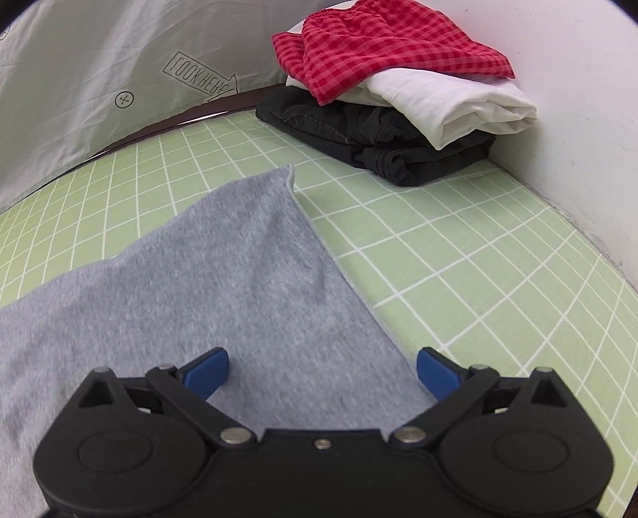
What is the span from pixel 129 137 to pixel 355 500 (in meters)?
0.512

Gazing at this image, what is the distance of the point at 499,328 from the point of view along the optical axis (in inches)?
6.88

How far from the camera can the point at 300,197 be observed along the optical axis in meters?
0.260

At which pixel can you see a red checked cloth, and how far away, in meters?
[379, 47], 0.216 meters

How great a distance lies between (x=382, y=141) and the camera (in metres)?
0.252

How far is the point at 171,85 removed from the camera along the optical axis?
32.4cm

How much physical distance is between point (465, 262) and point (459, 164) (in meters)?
0.168

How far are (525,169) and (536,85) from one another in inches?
4.71

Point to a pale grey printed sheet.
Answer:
(100,71)

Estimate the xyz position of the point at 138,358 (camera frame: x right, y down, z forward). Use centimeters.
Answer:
(-10.7, 4.7, 14.2)

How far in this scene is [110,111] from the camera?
11.74 inches

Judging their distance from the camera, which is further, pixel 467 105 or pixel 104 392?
pixel 467 105

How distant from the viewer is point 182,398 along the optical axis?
0.222 ft

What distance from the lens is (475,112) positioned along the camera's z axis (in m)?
0.201

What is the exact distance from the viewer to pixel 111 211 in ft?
0.808

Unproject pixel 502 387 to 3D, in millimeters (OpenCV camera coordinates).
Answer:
(55, 34, 75)

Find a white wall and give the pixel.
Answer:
[578,100]

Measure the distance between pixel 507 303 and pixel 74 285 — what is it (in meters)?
0.318

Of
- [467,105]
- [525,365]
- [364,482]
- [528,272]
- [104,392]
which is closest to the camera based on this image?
[364,482]

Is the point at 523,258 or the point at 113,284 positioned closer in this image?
the point at 113,284
